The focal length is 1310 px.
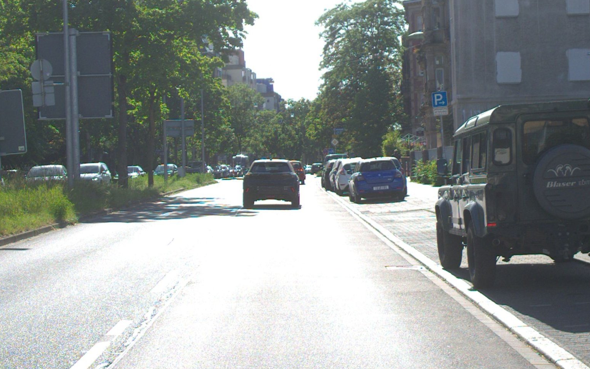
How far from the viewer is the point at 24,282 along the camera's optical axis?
16.0m

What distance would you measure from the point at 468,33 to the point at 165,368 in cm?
6482

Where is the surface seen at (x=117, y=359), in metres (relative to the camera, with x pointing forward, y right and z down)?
(9.95, -1.35, 1.31)

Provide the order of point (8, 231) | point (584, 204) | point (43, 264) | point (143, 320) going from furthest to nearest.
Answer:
point (8, 231)
point (43, 264)
point (584, 204)
point (143, 320)

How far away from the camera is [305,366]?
9549 mm

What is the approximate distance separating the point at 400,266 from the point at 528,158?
4859mm

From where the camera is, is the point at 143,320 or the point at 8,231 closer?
the point at 143,320

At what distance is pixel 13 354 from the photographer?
10.2m

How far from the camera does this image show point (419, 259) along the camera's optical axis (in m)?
20.0

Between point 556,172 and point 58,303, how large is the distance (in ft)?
17.8

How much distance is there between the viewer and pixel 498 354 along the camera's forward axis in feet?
33.6

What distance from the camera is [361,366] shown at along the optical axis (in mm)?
9537

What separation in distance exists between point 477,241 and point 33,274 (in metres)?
5.94

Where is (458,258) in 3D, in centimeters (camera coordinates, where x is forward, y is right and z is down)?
(1747, 218, 98)

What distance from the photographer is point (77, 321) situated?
12.2 meters

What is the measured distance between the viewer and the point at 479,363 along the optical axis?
979 cm

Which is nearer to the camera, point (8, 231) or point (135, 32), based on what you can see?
point (8, 231)

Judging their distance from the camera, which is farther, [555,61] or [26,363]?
[555,61]

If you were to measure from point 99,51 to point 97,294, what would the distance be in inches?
1120

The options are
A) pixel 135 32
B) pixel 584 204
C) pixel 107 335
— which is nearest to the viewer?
pixel 107 335

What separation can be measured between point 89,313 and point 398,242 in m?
11.7

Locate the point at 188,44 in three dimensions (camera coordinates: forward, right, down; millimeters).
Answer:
(51221, -4162, -5432)

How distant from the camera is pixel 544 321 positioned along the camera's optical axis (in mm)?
12078
